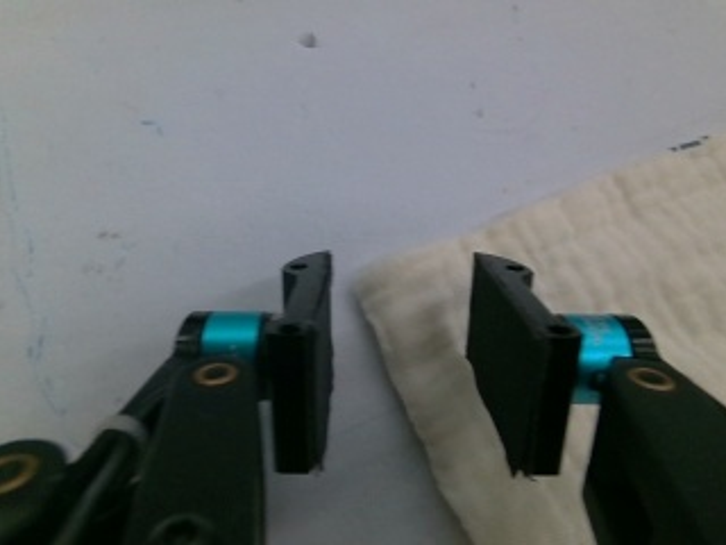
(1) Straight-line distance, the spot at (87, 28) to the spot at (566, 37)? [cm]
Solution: 16.3
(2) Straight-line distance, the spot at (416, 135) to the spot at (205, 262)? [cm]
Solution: 7.2
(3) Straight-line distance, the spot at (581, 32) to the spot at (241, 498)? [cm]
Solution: 20.3
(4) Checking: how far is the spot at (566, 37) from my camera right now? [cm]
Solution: 18.4
